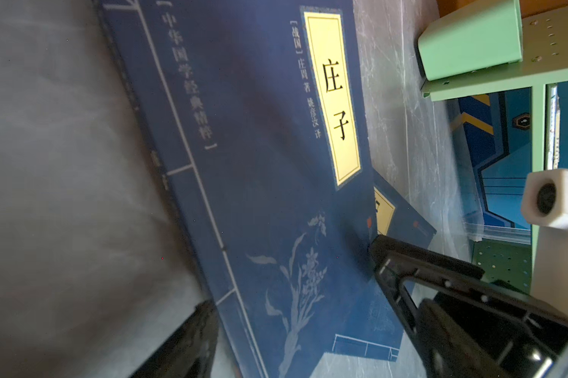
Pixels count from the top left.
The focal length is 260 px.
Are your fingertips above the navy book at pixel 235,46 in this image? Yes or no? No
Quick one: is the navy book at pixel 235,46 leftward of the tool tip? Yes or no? Yes
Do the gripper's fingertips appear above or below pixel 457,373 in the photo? Above
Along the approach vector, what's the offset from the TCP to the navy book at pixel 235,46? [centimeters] 5.4 cm
